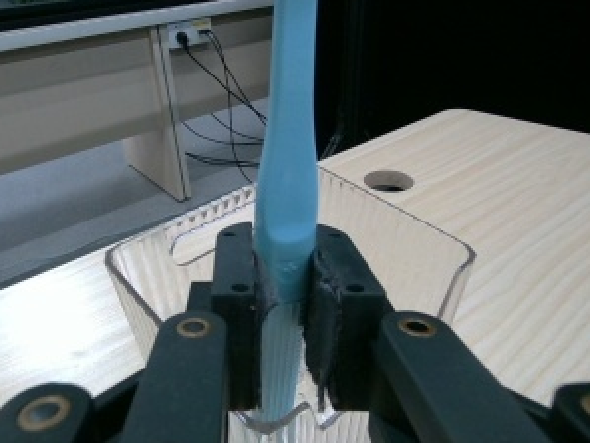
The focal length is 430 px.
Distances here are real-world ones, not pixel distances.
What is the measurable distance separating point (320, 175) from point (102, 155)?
8.199ft

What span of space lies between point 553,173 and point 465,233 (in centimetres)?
15.2

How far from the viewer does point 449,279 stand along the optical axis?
6.87 inches

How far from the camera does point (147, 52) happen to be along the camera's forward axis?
4.866ft

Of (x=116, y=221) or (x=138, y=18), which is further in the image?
(x=116, y=221)

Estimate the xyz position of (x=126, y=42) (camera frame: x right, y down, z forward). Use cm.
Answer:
(-57.9, -61.5, 142.8)

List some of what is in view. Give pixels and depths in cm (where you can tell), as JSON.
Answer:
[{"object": "clear ribbed container", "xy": [408, 249]}, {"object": "light blue handle", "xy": [287, 140], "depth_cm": 8.1}]

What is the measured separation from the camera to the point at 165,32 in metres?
1.440

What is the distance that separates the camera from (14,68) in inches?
50.33

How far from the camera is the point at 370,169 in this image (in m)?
0.472

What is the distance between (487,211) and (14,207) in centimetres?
215.8

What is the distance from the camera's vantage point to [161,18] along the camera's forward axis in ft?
4.586

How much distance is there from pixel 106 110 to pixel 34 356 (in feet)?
4.704

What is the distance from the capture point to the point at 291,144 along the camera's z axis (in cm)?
8.2

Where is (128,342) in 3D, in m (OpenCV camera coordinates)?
(-0.109, 0.079, 0.270)

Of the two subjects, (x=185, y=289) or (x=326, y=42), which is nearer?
(x=185, y=289)

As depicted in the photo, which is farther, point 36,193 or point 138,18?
point 36,193

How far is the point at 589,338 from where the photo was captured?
0.885 ft
